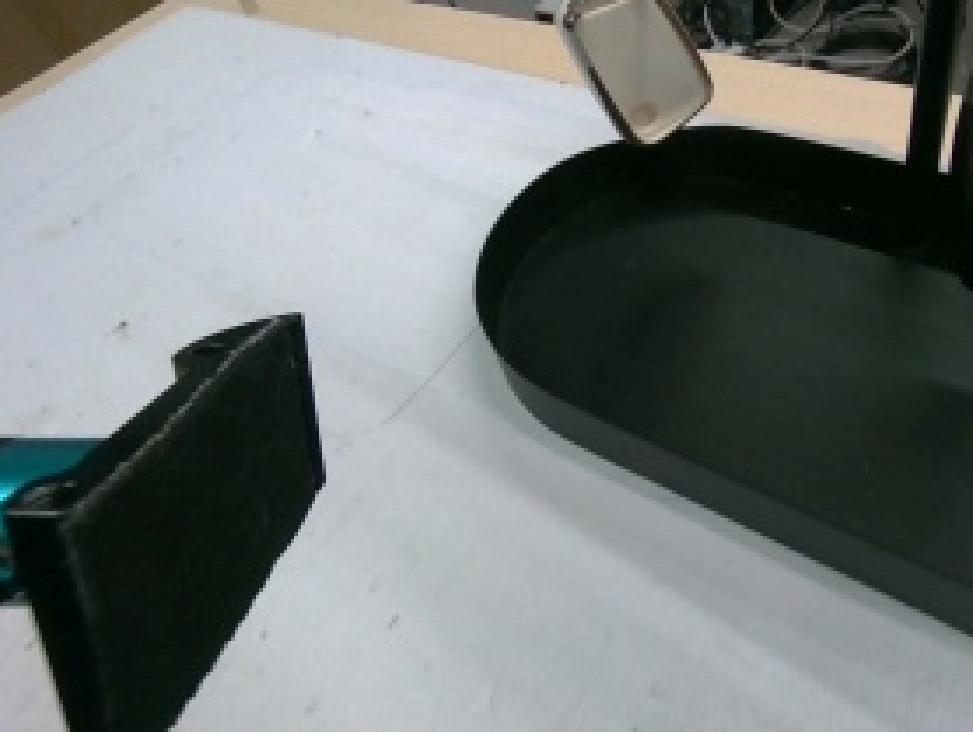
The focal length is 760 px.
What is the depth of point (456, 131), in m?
0.42
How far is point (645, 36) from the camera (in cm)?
27.3
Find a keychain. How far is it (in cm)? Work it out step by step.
Pixel: (628, 40)
Edges: (563, 31), (668, 7)
Apparent span = √((668 − 563)² + (31 − 7)²) = 108 px
Real span ≈ 3.9 cm
Distance from the camera = focal length × real span ÷ apparent span = 760 × 3.9 ÷ 108 = 27.4 cm
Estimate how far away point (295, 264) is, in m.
0.37
